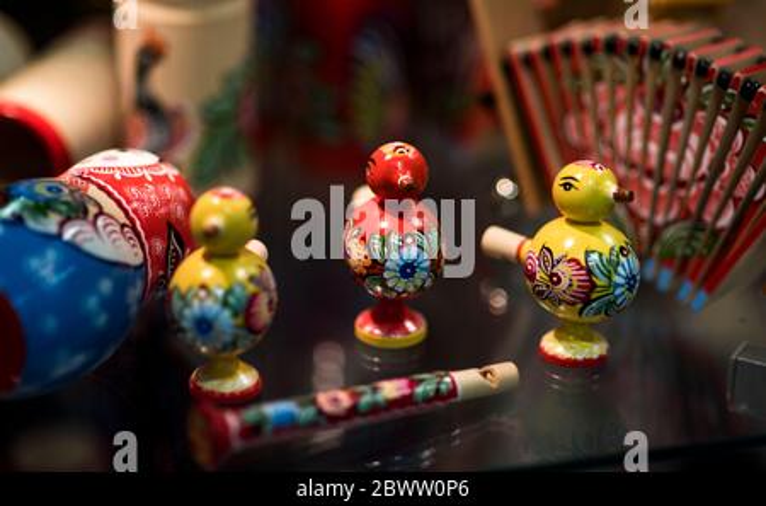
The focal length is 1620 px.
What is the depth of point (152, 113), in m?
0.759
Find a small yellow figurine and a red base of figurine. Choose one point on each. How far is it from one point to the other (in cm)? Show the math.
Small yellow figurine: pixel (223, 295), depth ≈ 56.8 cm
Red base of figurine: pixel (390, 326), depth ≈ 65.5 cm
Gap in the image plane ≈ 6.1 cm
Depth gap = 65.5 - 56.8 = 8.7 cm
Straight-line distance = √(gap in the image plane² + depth gap²) = √(6.1² + 8.7²) = 10.6 cm
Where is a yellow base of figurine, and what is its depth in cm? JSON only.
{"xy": [574, 346], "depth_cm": 63.9}
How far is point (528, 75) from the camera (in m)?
0.749
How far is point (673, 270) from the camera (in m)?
0.701
